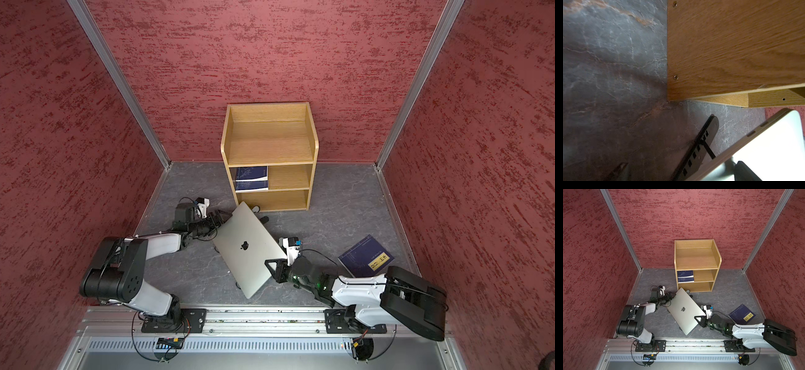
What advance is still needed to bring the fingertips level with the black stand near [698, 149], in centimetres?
8
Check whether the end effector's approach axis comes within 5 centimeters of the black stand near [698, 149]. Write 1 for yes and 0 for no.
0
